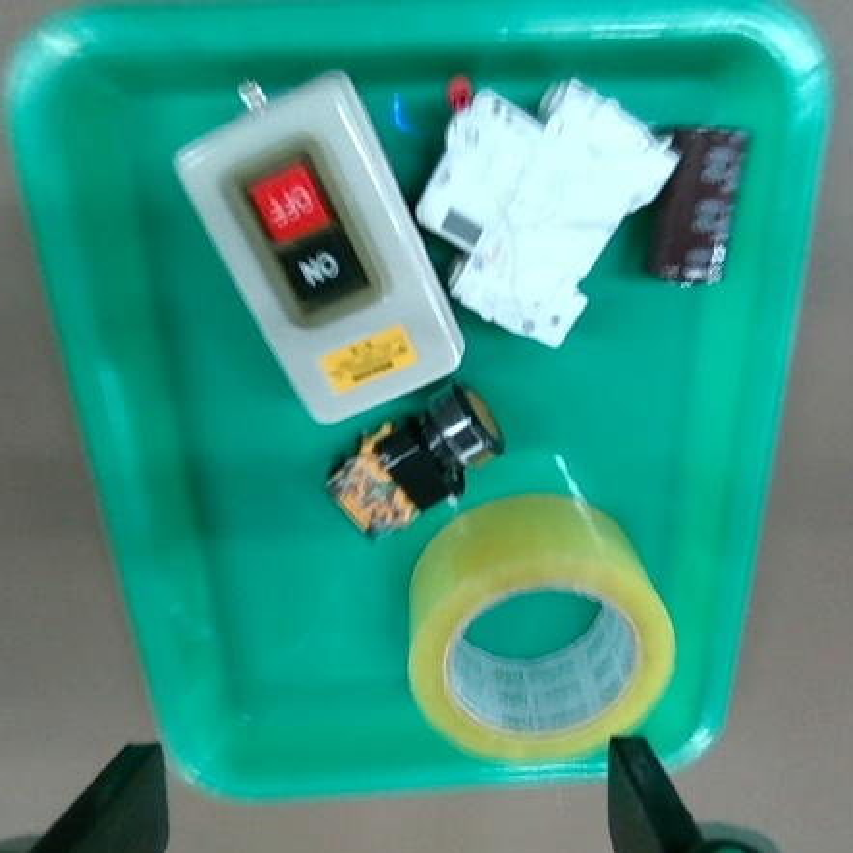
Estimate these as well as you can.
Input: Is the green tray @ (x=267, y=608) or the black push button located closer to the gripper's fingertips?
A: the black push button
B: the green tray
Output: A
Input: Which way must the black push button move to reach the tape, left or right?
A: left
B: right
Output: B
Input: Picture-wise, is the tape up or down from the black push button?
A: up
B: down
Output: B
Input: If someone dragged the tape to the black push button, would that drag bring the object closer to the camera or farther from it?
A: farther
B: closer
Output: B
